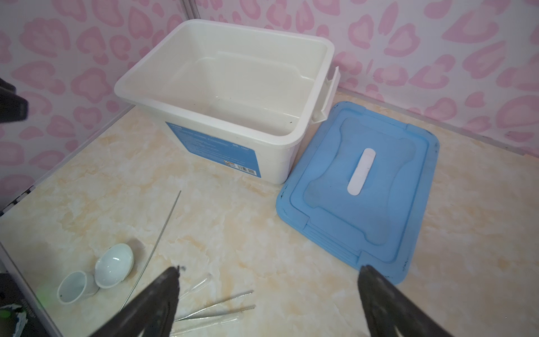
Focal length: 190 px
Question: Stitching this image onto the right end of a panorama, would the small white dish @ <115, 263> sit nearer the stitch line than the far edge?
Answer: yes

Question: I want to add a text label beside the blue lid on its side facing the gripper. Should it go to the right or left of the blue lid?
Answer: left

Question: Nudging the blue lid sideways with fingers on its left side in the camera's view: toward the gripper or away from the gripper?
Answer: away from the gripper

